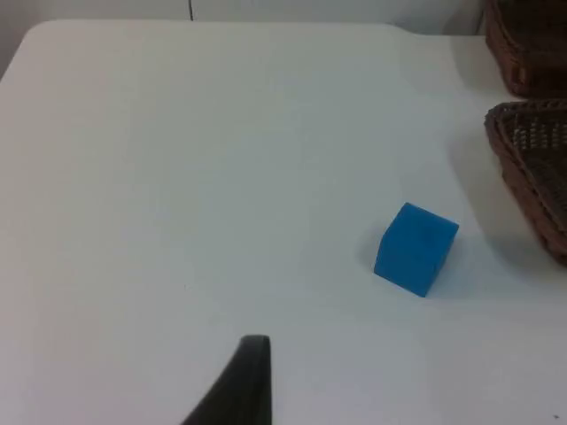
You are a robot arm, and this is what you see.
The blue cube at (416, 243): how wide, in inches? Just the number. 2.0
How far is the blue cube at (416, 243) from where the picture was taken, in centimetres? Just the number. 44.0
